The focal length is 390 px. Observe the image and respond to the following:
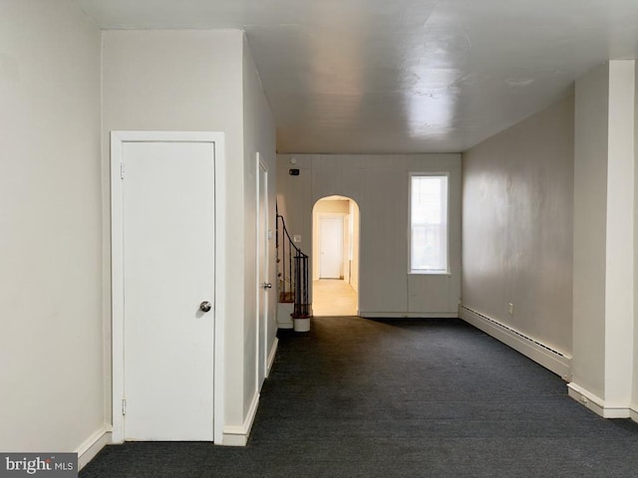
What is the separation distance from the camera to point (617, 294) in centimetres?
303

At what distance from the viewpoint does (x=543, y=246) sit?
4.29 metres

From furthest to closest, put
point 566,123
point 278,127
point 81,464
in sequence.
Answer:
point 278,127 → point 566,123 → point 81,464

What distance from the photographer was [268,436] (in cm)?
272

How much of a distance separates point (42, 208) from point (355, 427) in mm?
2454

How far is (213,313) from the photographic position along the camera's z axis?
2.61 meters

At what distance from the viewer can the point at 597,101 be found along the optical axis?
10.4 feet

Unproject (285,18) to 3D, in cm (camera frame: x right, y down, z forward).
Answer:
(-21, -137, 240)

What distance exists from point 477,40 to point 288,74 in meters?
1.48

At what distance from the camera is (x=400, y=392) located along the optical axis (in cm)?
350

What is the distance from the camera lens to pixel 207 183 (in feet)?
8.50

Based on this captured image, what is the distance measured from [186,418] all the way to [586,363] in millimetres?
3202

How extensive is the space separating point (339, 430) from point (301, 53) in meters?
2.79

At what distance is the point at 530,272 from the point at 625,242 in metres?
1.57

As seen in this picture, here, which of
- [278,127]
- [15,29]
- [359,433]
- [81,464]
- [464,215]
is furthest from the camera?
[464,215]

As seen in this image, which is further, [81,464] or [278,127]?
[278,127]

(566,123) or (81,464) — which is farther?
(566,123)

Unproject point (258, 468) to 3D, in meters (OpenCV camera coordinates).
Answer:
(-0.36, 1.39, 2.34)

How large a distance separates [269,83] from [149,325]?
2281 millimetres

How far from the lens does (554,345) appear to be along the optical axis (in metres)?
4.05

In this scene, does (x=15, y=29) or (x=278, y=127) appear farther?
(x=278, y=127)

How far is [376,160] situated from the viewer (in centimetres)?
665

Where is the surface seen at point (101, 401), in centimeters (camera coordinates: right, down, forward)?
(-144, 108, 256)
